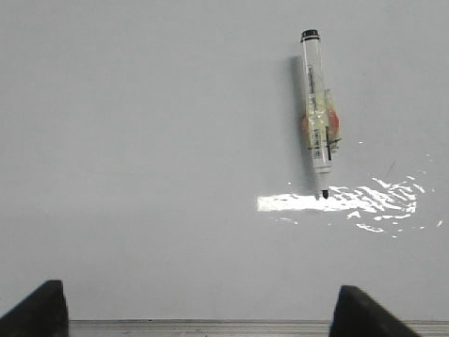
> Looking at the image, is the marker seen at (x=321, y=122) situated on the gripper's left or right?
Should be right.
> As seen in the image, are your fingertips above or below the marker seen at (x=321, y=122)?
In the image, the fingertips are below the marker seen at (x=321, y=122).
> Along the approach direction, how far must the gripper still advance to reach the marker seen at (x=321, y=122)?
Roughly 26.7 cm ahead of the tips.
